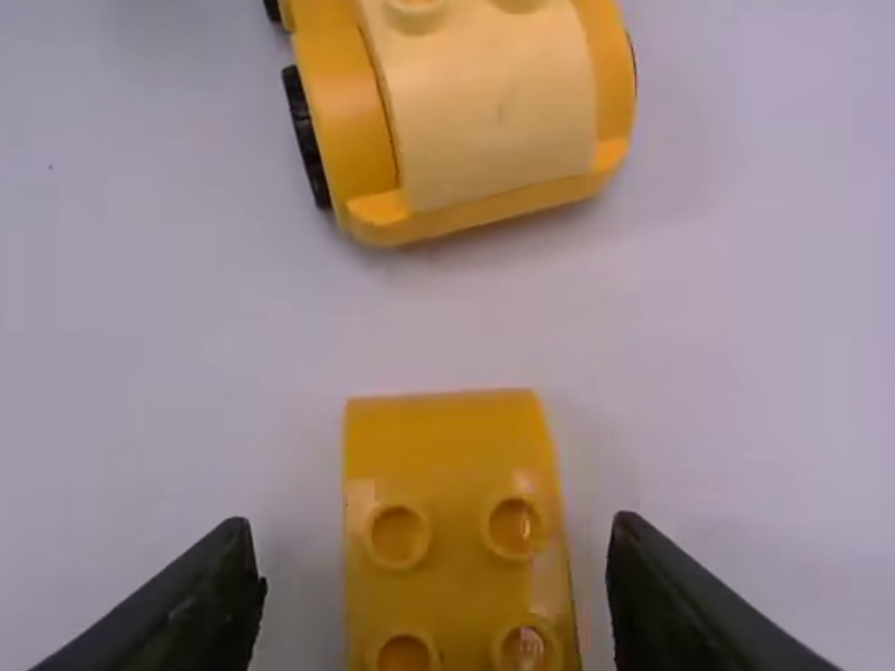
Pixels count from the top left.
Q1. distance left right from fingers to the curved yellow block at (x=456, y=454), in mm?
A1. right: 3

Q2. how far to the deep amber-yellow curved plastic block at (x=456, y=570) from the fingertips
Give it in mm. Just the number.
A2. 13

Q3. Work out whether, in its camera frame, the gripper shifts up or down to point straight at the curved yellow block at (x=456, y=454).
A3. up

